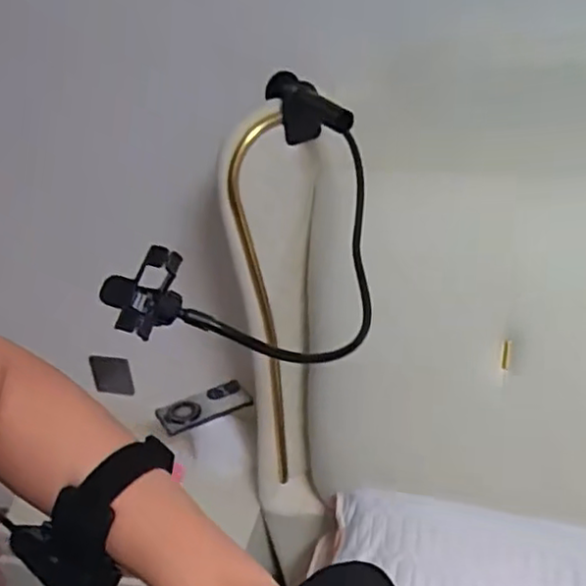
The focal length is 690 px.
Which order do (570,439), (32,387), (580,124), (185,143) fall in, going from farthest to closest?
(570,439), (185,143), (580,124), (32,387)

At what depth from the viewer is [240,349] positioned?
1.258 metres

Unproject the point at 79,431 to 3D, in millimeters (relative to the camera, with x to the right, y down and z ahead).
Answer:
(-124, 80, 391)

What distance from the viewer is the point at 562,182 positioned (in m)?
0.936

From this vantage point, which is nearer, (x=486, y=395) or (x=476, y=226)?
(x=476, y=226)

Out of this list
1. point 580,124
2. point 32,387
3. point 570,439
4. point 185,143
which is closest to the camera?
point 32,387

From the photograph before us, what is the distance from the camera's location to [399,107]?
83.5cm

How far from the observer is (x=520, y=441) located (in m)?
1.133

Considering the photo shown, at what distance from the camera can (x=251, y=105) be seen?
3.084 feet

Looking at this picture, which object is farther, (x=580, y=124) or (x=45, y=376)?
(x=580, y=124)

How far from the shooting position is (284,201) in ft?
3.358

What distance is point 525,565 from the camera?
3.038 ft

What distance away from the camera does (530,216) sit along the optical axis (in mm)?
988

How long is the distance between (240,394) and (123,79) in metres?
0.591

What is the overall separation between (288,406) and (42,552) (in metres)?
0.843

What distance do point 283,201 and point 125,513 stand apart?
0.707 metres

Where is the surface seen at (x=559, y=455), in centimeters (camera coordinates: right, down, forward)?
(43.6, 26.7, 111.6)

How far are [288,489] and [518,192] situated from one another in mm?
603

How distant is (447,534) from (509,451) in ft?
0.774

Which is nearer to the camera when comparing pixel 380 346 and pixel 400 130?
pixel 400 130

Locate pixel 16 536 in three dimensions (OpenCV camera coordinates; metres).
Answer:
(-0.174, 0.153, 0.420)

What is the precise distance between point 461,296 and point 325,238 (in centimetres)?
25.0

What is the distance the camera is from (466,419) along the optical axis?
1165 mm
